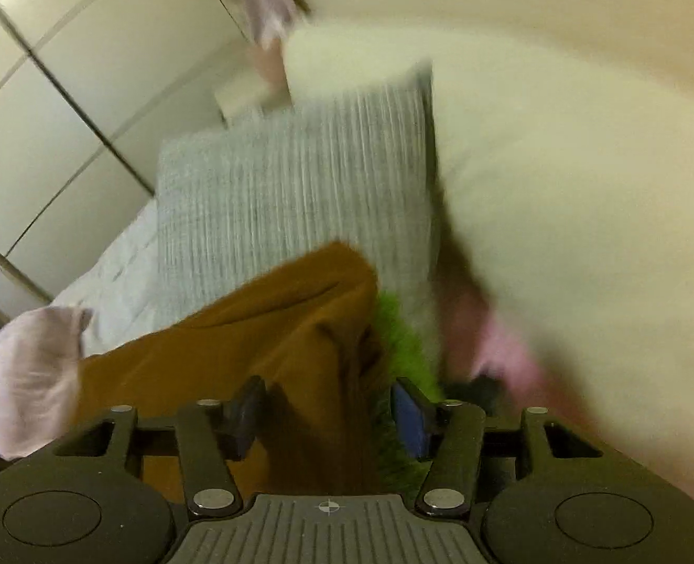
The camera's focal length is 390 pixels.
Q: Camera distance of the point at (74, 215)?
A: around 153 centimetres
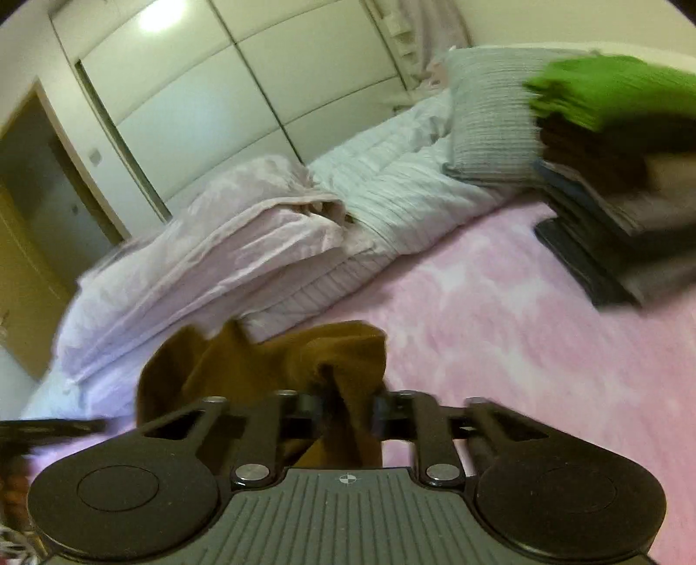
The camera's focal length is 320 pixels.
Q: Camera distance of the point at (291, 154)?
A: around 174 centimetres
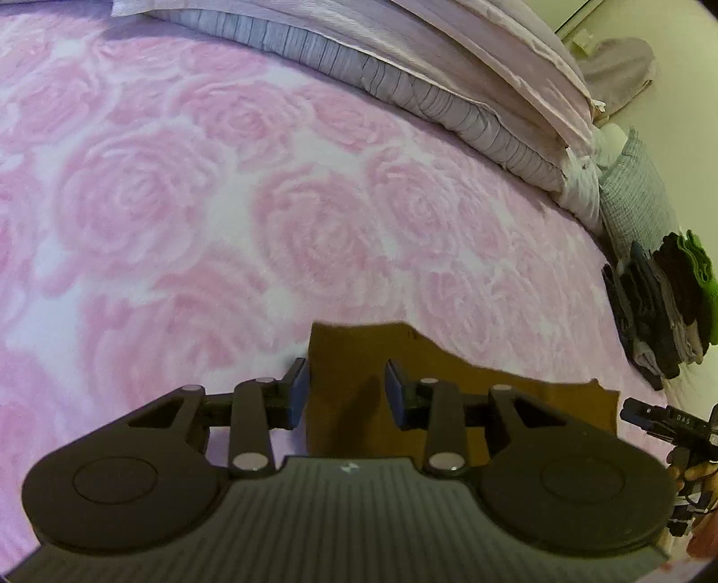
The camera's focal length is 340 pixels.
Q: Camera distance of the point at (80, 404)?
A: around 12 centimetres
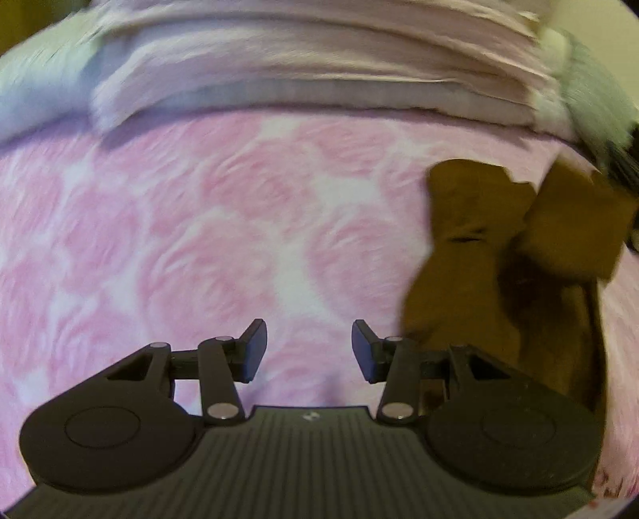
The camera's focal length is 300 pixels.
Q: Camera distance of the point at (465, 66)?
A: around 36 centimetres
